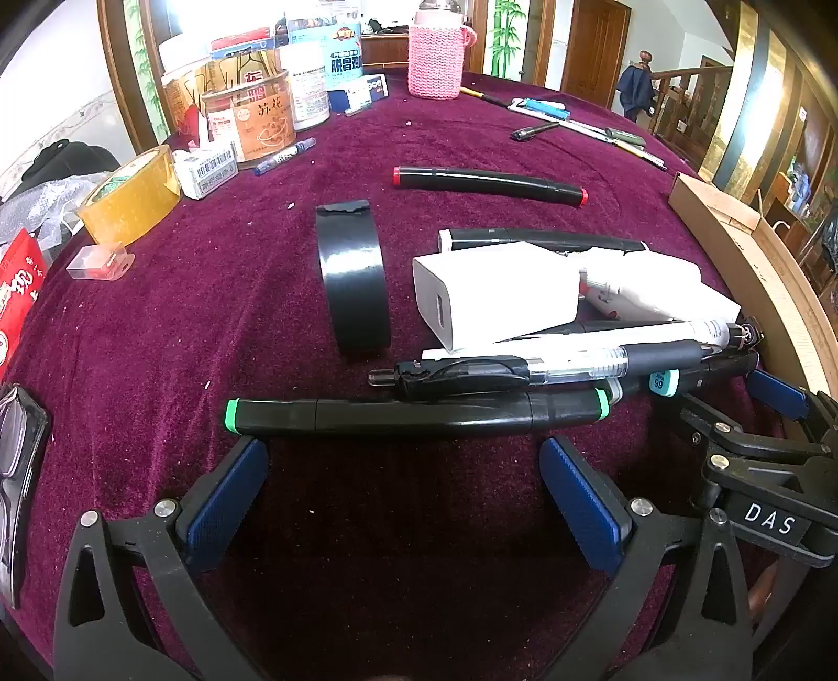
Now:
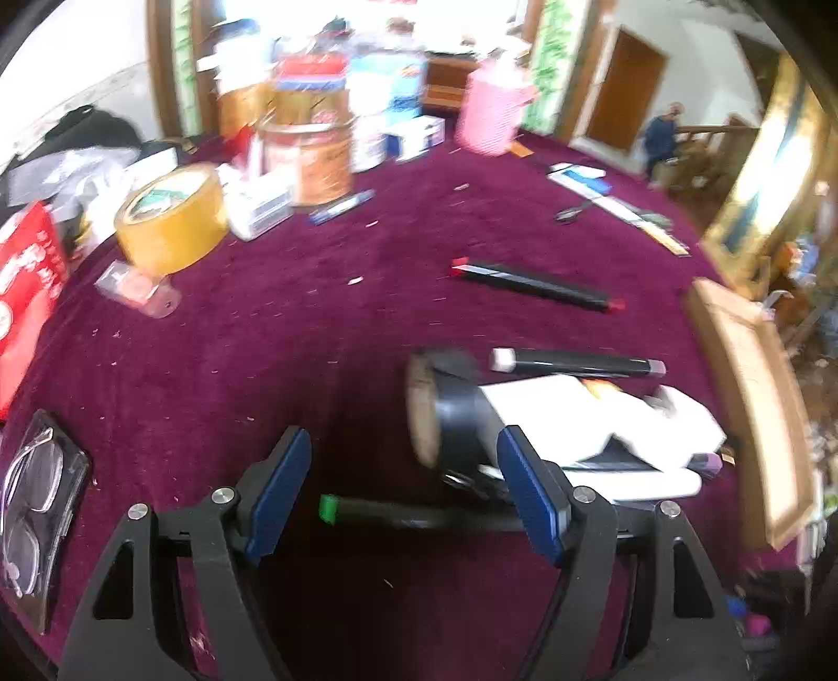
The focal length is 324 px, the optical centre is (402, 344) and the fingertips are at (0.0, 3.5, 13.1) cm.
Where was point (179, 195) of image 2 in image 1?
[132, 172]
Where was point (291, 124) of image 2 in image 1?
[224, 89]
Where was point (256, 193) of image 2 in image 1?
[201, 155]
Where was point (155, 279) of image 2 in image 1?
[115, 250]
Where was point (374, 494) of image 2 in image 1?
[295, 396]
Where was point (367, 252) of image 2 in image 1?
[305, 182]
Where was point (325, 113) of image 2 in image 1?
[256, 73]
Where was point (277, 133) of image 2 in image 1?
[212, 98]
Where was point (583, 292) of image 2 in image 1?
[543, 184]
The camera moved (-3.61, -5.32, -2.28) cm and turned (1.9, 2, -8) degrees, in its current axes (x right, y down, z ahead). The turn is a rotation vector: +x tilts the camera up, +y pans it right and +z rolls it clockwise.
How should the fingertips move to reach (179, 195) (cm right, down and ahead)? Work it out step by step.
Same point in image 1: (132, 172)
Lens distortion: too large to triangulate
Depth by eye ≈ 19.6 cm
Right of the camera ≈ -18.1 cm
Down from the camera ≈ -12.2 cm
Offset = (right, down, depth) − fingertips = (-18.1, -12.2, 19.6) − (0.0, 3.5, 13.1) = (-18.1, -15.7, 6.5) cm
Between the fingers? no
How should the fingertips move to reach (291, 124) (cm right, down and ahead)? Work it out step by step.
Same point in image 1: (224, 89)
Lens distortion: too large to triangulate
Depth by eye ≈ 19.9 cm
Right of the camera ≈ -8.6 cm
Down from the camera ≈ -17.1 cm
Offset = (right, down, depth) − fingertips = (-8.6, -17.1, 19.9) − (0.0, 3.5, 13.1) = (-8.6, -20.6, 6.8) cm
Between the fingers? no
